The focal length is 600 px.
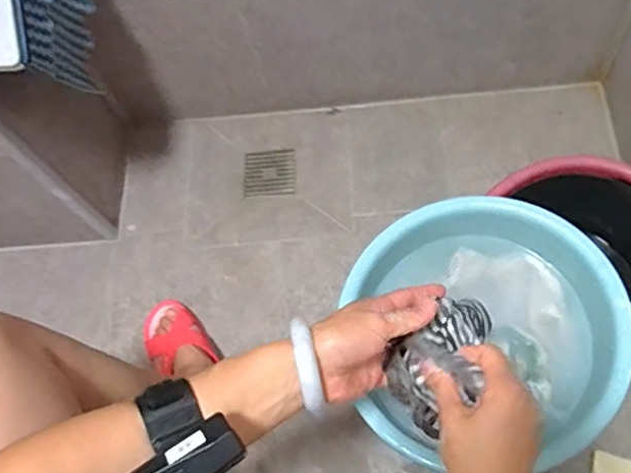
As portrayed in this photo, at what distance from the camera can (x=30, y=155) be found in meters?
0.891

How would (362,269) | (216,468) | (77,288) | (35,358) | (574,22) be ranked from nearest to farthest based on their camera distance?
(216,468) → (35,358) → (362,269) → (574,22) → (77,288)

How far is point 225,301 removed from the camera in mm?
1003

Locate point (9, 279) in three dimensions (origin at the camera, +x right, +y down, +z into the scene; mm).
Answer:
(-526, 76, 1058)

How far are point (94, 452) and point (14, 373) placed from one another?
19.1 centimetres

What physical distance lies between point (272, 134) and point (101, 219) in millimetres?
348

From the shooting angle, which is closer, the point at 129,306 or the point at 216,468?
the point at 216,468

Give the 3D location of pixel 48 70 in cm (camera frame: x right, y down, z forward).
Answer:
(-32.3, -20.0, 75.2)

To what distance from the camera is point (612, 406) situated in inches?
20.92

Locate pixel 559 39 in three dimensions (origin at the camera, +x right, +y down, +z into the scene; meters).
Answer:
(0.400, -0.323, 0.975)

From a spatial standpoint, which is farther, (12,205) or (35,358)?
(12,205)

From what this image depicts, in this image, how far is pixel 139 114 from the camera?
1129 millimetres

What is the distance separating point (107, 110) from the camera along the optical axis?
0.911 m

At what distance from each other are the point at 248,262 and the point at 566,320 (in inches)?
22.49

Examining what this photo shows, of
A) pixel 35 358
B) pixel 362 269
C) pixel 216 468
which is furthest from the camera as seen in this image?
pixel 362 269

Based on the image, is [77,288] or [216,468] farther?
[77,288]

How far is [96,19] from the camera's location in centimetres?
93.8

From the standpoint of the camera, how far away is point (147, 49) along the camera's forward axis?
1.011m

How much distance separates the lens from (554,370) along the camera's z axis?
0.596 m

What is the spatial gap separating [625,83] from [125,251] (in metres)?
0.890

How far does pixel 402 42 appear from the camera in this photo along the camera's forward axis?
997 mm

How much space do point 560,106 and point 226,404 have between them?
2.877 ft

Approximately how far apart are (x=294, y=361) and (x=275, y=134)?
0.777 m
